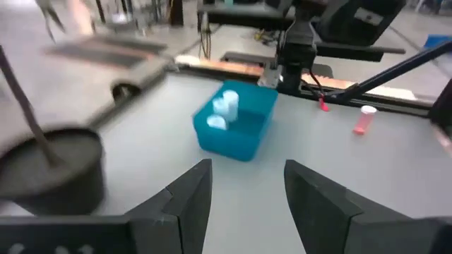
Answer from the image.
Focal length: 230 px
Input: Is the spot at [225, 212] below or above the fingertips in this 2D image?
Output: Below.
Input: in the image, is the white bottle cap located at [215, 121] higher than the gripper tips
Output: Yes.
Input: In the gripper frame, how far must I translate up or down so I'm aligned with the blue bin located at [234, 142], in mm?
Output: 99 mm down.
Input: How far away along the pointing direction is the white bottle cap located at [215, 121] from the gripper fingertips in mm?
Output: 289 mm.
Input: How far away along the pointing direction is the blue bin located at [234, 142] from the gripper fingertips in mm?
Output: 263 mm.
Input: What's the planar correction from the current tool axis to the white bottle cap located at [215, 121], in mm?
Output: 33 mm left / 69 mm down.
